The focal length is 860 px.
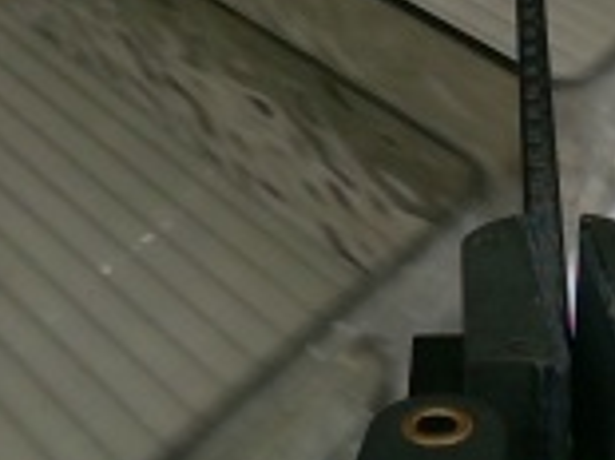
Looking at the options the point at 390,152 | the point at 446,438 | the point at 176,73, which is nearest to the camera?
the point at 446,438

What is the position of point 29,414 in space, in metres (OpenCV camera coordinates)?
(-0.070, 0.048, 0.240)

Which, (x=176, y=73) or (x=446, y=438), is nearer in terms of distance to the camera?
(x=446, y=438)

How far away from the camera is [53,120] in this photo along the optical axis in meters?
0.305

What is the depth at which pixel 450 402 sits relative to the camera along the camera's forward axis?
7.3cm

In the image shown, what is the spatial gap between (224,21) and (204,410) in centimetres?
9.8

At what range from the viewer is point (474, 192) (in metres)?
0.166

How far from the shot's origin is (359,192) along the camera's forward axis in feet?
0.722

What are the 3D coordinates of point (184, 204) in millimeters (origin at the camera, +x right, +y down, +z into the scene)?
(-36, -8, 273)

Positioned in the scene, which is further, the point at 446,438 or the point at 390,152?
the point at 390,152

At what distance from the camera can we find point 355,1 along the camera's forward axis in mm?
217

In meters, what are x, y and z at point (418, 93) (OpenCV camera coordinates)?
(0.029, -0.035, 0.219)

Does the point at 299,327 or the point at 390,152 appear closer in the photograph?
the point at 390,152

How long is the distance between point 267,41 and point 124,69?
0.098 m

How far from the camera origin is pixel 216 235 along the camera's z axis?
0.866 ft

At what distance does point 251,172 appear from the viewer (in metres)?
0.262

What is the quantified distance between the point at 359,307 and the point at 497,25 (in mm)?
186

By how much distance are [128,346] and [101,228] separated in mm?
44

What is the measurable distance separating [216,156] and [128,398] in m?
0.078

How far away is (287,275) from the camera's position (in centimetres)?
25.1

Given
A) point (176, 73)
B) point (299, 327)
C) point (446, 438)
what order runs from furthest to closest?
point (176, 73), point (299, 327), point (446, 438)

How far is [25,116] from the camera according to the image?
1.008ft

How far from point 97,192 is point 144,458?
3.62 inches
